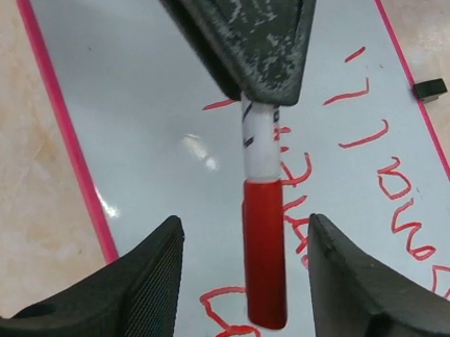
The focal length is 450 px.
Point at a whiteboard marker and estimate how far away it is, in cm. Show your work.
Location: (261, 204)
Edges: (242, 212), (282, 211)
Apparent span = sqrt((282 - 242)^2 + (212 - 211)^2) = 40 px
Actual span: about 1.1 cm
Depth = focal length * actual span / apparent span = 450 * 1.1 / 40 = 12.4 cm
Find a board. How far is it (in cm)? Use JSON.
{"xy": [148, 120], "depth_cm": 24.3}
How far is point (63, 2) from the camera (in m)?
0.23
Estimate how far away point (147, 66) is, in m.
0.25
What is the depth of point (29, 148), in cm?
47.4
